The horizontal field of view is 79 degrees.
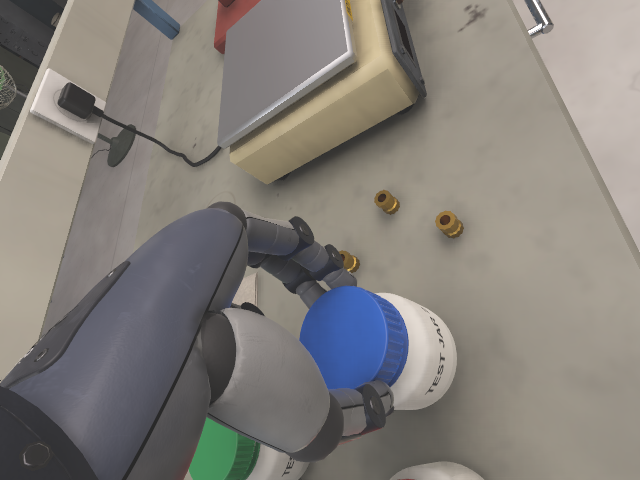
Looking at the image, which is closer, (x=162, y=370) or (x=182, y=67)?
(x=162, y=370)

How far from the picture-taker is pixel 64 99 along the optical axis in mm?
529

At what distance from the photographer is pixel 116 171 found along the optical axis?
3294mm

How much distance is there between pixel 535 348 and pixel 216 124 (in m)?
0.511

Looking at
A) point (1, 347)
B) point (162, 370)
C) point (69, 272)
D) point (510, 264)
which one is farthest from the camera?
point (69, 272)

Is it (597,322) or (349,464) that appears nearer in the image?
(597,322)

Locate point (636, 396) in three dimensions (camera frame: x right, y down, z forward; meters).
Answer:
(0.160, 0.079, 0.196)

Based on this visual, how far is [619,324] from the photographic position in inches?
8.27

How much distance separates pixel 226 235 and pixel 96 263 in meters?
3.197

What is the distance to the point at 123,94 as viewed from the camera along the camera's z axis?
396.6 centimetres

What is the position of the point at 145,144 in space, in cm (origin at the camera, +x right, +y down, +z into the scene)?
(-140.1, -76.7, 310.3)

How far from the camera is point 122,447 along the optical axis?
0.066 meters

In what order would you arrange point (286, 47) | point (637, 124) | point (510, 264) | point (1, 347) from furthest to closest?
point (637, 124), point (1, 347), point (286, 47), point (510, 264)

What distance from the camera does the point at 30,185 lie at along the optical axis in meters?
0.486

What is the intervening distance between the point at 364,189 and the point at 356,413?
0.803ft

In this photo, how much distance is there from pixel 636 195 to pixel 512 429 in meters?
1.022

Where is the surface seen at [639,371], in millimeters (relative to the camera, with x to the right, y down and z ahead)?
(164, 68, 198)

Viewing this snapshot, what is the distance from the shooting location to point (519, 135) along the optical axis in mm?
283

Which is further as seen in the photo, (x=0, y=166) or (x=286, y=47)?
(x=0, y=166)

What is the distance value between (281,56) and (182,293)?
1.063 feet

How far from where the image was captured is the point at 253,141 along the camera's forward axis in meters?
0.372

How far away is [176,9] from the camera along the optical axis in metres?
3.874

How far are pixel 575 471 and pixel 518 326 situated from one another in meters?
0.078
